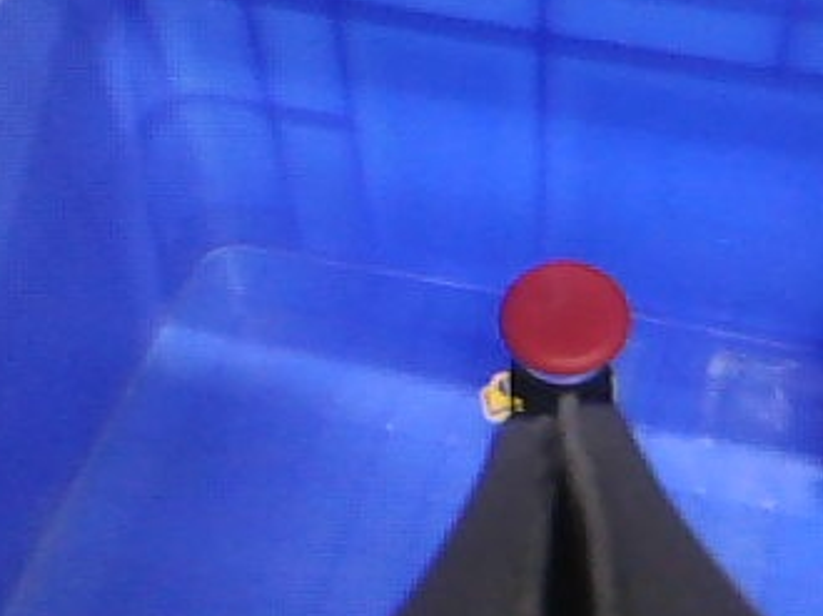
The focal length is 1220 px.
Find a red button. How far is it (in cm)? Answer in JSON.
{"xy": [564, 310], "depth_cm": 34.3}
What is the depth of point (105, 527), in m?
0.376
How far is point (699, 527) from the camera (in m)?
0.378
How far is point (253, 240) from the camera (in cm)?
44.4
